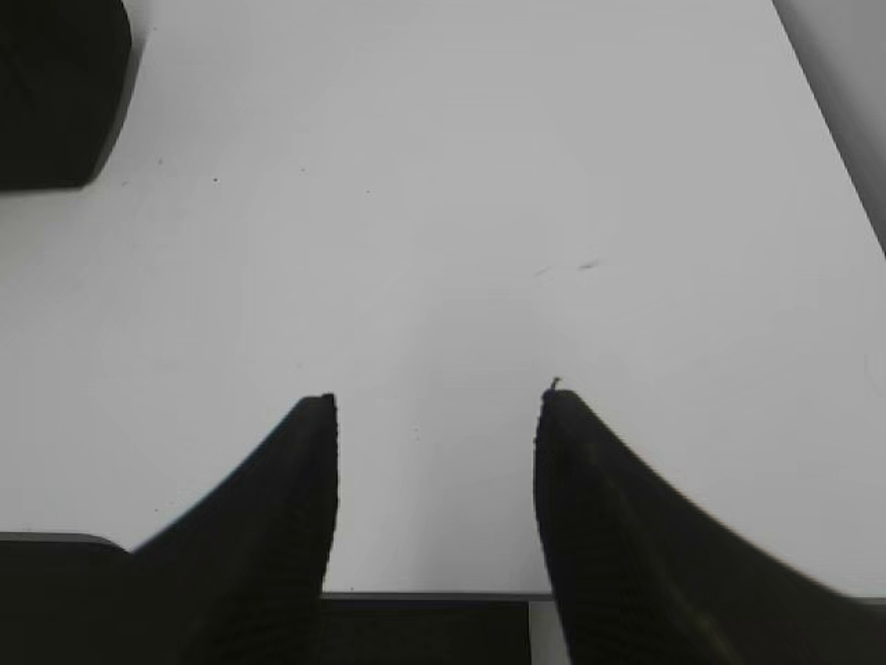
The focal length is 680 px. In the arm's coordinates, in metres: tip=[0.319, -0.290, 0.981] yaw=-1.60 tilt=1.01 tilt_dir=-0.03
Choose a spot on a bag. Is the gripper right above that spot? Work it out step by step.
Bag: at (57, 83)
Spot straight below the gripper: (434, 624)
Offset right in the image ≈ -0.212 m
Offset up in the image ≈ 0.281 m
Image right, in the arm's axes = (cos(yaw), sin(yaw)) = (cos(-1.60), sin(-1.60)) = (-0.029, -1.000)
Image up, in the arm's axes = (-sin(yaw), cos(yaw)) = (1.000, -0.029)
Move = offset right × image right + offset up × image up = -0.212 × (-0.029, -1.000) + 0.281 × (1.000, -0.029) = (0.287, 0.204) m
New position = tip + move = (0.319, -0.290) + (0.287, 0.204) = (0.606, -0.086) m
Distance to move = √(0.287² + 0.204²) = 0.352 m
Lined up (within 0.02 m)? 0.352 ≥ 0.02, so no
